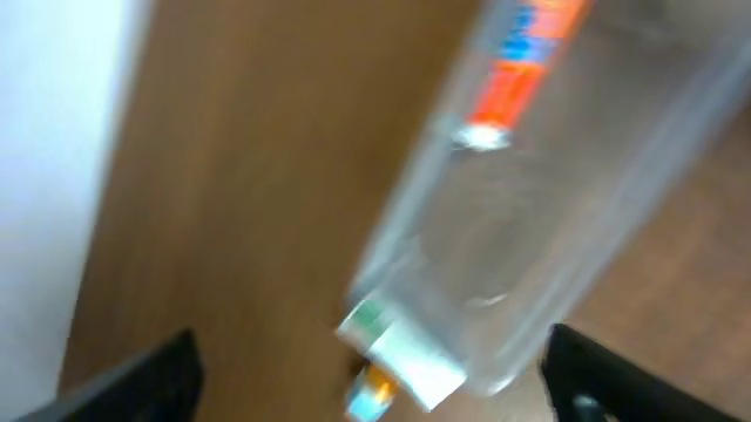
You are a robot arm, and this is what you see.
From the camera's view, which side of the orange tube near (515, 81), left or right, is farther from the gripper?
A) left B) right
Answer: B)
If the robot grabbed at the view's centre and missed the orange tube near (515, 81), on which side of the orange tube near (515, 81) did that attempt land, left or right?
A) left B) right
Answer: A)
